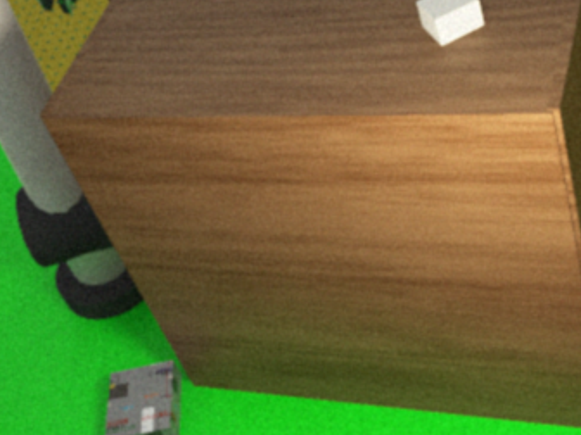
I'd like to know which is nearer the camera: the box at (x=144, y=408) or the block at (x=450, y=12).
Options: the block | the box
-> the block
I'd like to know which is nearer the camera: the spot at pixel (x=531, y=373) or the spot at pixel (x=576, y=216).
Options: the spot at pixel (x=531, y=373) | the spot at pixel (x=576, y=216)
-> the spot at pixel (x=576, y=216)
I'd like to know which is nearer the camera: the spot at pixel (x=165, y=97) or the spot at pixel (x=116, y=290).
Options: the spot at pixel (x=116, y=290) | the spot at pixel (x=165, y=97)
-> the spot at pixel (x=165, y=97)
